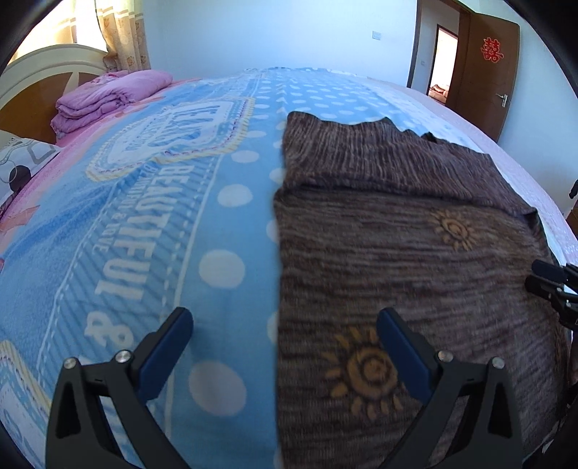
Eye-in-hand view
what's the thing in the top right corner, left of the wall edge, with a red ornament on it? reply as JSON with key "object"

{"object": "door"}

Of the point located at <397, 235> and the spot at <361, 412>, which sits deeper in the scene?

the point located at <397, 235>

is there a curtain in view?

yes, top left

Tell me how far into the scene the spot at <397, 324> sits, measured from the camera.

86mm

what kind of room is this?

a bedroom

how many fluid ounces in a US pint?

There are 16 US fluid ounces in a US pint.

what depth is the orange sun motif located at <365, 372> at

95mm

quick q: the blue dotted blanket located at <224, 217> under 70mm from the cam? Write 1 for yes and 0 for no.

0

